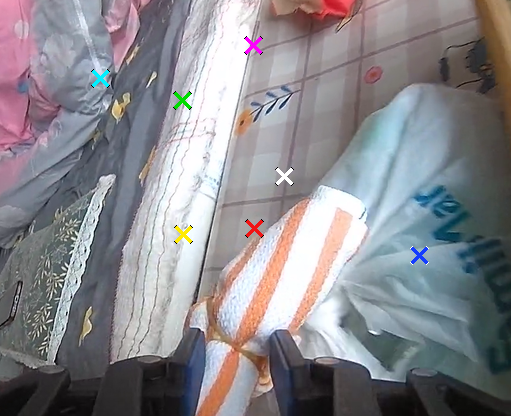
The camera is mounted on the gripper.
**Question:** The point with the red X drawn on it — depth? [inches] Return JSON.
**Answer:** {"answer_in": 17.4}

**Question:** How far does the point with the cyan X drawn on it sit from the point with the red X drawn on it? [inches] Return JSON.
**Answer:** {"answer_in": 25.6}

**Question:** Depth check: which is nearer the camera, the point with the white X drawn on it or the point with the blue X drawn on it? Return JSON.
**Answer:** {"answer": "point with the blue X drawn on it"}

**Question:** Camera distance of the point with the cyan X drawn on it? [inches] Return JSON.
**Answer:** {"answer_in": 35.7}

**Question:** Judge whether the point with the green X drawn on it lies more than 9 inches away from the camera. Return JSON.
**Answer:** {"answer": true}

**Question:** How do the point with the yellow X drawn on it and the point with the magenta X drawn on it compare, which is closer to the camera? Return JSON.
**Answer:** {"answer": "point with the yellow X drawn on it"}

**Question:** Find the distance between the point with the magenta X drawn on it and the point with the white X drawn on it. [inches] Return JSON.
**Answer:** {"answer_in": 9.0}

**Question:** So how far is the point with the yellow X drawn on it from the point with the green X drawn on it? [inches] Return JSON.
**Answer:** {"answer_in": 7.0}

